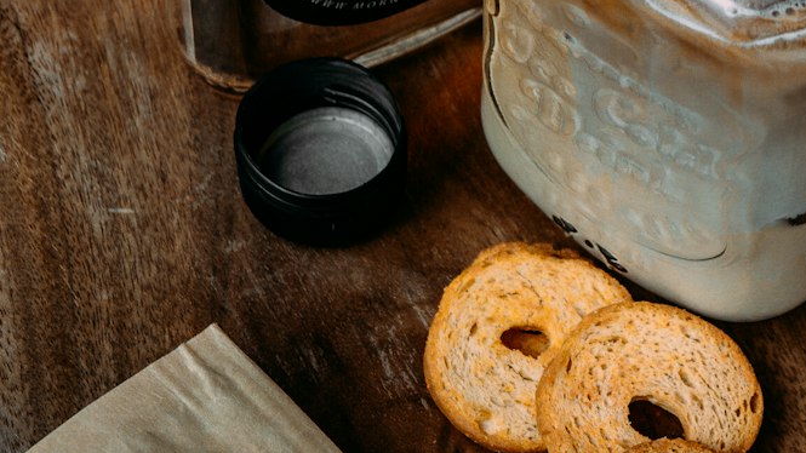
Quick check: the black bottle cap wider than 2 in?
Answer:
No.
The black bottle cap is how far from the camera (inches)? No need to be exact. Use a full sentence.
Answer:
Measured from the camera, the black bottle cap is 20 in away.
